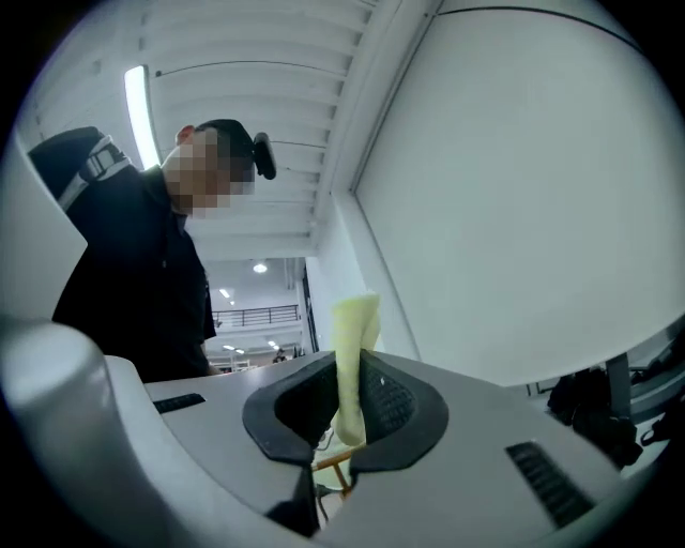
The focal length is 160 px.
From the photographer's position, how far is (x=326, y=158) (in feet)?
4.627

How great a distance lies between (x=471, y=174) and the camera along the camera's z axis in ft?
1.766

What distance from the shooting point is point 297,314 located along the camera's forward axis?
271.29 inches

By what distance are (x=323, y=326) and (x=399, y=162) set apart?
7.550ft

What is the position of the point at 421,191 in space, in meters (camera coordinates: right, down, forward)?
(0.414, -0.462, 0.824)

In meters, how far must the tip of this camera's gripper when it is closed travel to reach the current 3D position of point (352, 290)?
1.175

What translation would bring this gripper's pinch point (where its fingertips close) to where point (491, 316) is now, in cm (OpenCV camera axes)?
(58.2, 12.6, 40.7)

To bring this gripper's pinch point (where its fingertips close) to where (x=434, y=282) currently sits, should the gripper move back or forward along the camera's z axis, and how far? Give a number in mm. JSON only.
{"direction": "forward", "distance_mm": 697}

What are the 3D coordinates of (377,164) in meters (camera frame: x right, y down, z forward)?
(0.235, -0.886, 1.179)

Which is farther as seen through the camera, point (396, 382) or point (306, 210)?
point (306, 210)

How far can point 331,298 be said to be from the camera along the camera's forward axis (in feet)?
6.236

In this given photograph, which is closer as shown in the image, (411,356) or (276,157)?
(411,356)

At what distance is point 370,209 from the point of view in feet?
4.388

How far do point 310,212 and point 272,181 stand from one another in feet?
2.191

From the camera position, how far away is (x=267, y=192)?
1.653 m

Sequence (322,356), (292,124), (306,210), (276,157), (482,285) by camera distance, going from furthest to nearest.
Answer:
(306,210) > (276,157) > (292,124) > (482,285) > (322,356)

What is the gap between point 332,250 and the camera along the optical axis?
5.721 ft

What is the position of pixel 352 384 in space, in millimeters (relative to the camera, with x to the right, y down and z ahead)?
(3, 73, 92)

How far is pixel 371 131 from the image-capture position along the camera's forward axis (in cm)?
111.0

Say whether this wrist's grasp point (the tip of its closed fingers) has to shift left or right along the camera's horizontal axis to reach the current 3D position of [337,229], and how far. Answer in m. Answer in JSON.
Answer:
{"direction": "left", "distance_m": 0.100}

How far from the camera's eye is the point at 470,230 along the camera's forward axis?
591 mm

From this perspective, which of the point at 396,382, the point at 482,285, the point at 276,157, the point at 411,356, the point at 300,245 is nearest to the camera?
the point at 396,382

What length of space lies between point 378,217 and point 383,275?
478 mm

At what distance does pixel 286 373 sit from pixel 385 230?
1198mm

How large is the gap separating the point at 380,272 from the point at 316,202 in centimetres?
132.3

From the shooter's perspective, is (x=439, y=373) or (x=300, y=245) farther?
(x=300, y=245)

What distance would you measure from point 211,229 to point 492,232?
9.021ft
